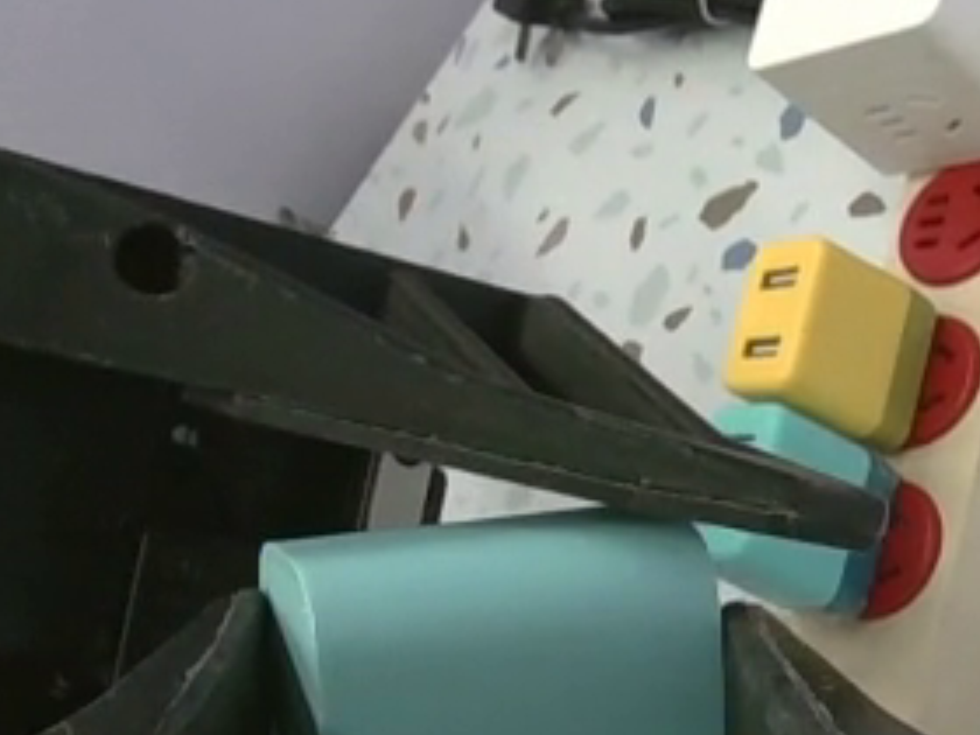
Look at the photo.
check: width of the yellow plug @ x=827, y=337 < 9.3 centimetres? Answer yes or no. Yes.
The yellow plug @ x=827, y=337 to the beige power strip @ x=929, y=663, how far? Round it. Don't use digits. Eight centimetres.
